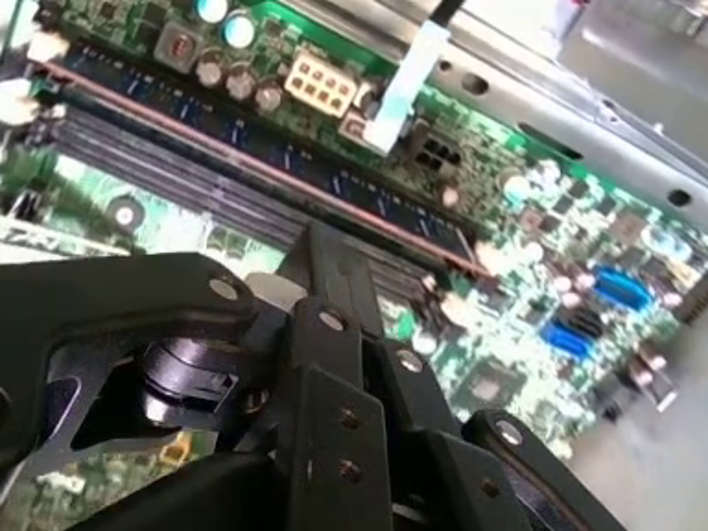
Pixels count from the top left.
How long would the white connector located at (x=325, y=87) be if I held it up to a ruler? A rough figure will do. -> 2 cm.
